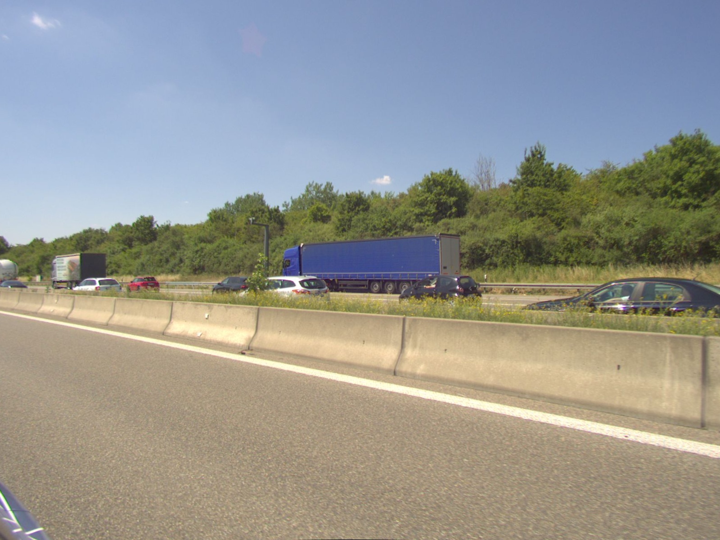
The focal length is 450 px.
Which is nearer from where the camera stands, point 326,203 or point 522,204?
point 522,204

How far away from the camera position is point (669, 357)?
447cm

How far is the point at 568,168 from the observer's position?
4609cm

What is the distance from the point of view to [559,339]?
5167mm

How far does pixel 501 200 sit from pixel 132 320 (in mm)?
41556

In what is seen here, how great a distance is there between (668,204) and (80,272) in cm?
5454

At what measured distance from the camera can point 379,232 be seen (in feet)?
159

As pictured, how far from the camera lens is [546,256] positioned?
35.9m

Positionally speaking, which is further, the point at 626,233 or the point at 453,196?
the point at 453,196

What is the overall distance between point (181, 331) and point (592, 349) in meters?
8.65

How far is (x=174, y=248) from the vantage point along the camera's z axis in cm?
7436

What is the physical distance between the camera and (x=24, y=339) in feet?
35.1

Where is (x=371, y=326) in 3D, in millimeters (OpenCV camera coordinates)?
(178, 846, 6924)

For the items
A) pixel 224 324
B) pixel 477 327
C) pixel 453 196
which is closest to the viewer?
pixel 477 327

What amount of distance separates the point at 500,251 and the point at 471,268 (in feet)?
9.54

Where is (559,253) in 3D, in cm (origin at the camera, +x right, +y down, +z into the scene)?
(1558, -128, 3531)

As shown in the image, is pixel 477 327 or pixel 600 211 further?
pixel 600 211

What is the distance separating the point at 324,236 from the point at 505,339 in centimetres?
5175

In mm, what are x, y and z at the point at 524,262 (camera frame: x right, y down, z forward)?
(13642, -594, 37407)

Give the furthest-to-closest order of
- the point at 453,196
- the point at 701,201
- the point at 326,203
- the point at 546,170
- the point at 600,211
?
the point at 326,203 > the point at 453,196 > the point at 546,170 > the point at 600,211 > the point at 701,201

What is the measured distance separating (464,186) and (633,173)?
1648 centimetres

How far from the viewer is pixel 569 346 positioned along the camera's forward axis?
5081 millimetres

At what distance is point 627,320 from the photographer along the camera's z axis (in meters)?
6.68
